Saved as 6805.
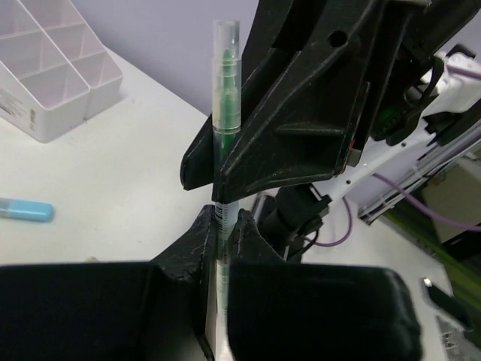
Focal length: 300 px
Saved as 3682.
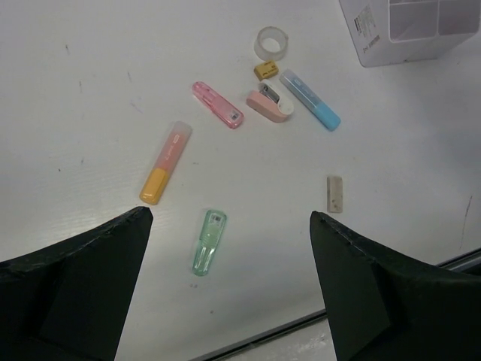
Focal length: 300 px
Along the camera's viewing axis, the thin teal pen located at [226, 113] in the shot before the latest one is 0.100 metres out.
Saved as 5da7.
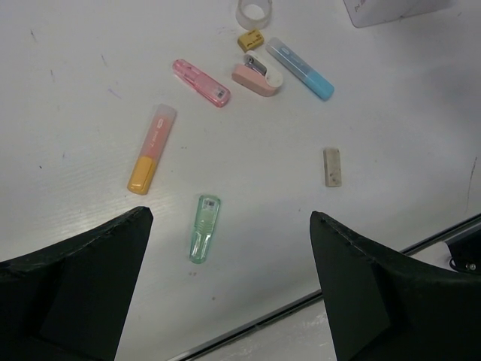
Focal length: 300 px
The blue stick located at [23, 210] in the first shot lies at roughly 0.361 metres from the camera.
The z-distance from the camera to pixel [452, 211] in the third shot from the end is 2.729 metres.
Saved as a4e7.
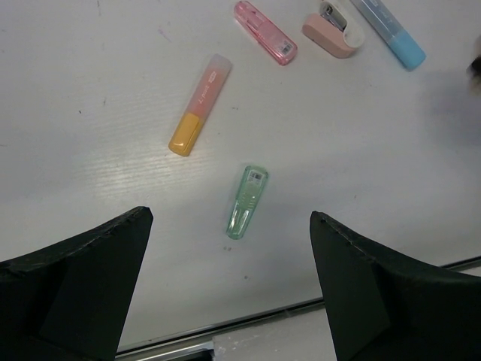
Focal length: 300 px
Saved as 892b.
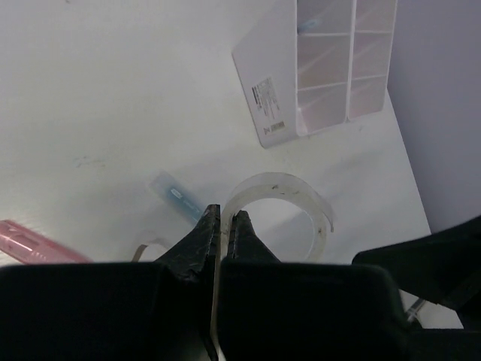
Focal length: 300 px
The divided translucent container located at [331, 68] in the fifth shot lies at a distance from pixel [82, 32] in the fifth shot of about 0.289 metres.
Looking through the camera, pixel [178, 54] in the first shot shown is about 0.713 metres away.
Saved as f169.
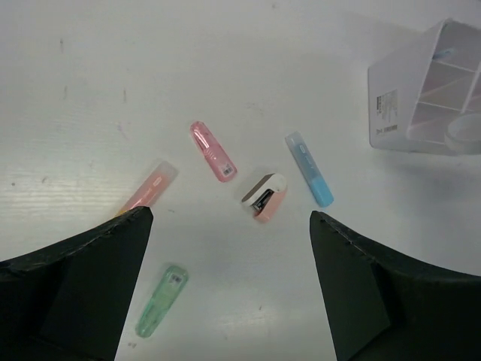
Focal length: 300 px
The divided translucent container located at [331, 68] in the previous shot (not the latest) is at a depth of 0.378 metres.
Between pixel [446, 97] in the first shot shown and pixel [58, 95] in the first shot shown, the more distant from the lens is pixel [58, 95] in the first shot shown.
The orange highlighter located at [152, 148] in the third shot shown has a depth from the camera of 0.363 metres.
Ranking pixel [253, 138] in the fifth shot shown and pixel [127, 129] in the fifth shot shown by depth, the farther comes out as pixel [253, 138] in the fifth shot shown.
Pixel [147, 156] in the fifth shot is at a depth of 0.315 metres.
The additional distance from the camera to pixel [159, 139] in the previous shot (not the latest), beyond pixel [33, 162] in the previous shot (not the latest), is 0.063 metres.
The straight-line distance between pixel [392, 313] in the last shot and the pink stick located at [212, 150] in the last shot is 0.326 metres.
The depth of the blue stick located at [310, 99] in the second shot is 0.449 metres.
